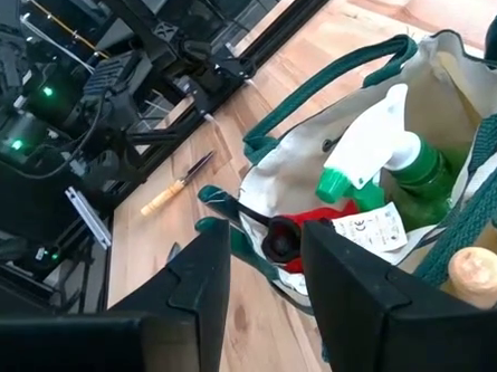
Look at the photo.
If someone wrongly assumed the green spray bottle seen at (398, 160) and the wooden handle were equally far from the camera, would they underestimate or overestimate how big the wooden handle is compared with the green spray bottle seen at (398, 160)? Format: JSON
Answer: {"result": "overestimate"}
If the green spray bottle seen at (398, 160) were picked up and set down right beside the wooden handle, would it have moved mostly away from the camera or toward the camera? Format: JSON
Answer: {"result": "toward the camera"}
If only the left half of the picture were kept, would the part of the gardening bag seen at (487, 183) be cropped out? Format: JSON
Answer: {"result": "yes"}
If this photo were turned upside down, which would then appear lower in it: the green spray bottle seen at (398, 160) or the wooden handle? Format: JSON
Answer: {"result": "the green spray bottle"}
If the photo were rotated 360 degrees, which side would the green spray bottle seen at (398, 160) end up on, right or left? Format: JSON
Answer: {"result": "right"}
